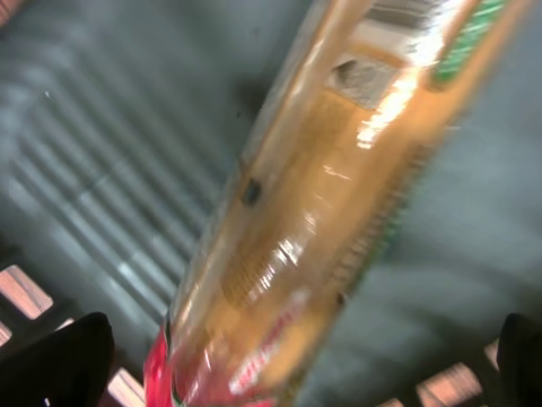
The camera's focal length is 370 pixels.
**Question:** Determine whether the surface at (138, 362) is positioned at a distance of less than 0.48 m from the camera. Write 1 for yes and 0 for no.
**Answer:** 1

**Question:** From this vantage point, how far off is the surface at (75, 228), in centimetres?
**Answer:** 18.8 cm

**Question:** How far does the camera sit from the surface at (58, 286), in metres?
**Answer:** 0.186 m

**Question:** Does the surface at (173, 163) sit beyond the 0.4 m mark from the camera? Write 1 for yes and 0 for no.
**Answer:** 0

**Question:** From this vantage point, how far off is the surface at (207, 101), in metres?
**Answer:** 0.162 m

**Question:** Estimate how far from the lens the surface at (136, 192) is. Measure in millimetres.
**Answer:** 179 mm

